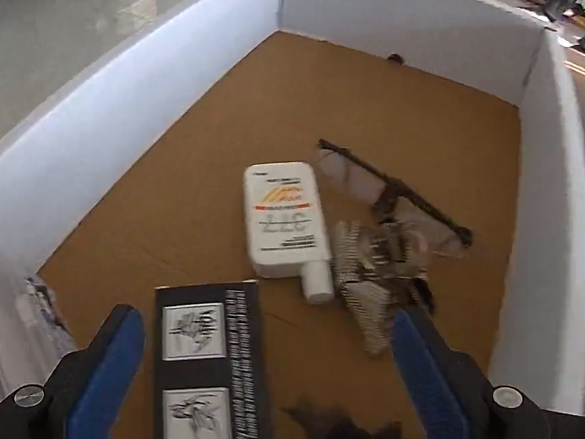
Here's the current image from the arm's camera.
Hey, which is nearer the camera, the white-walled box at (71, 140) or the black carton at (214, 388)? black carton
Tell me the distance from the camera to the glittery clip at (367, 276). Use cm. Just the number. 23.5
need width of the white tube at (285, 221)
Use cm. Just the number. 4.9
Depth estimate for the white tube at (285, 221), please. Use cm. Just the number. 25.8
